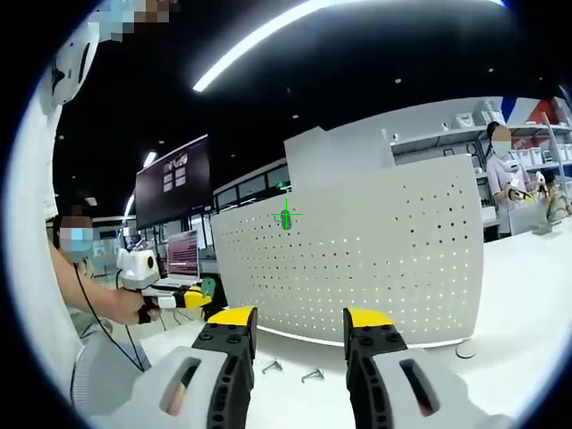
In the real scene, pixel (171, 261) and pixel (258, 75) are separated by 2.13 m, point to point.
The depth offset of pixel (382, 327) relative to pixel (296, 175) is -3.06 m.
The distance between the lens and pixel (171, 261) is 0.88 m.
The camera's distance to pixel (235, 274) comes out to 0.55 m.
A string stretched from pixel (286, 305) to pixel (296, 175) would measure 2.86 m.
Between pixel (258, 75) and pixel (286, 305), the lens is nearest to pixel (286, 305).
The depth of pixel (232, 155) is 3.53 m.
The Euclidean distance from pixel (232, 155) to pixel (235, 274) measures 3.52 m.
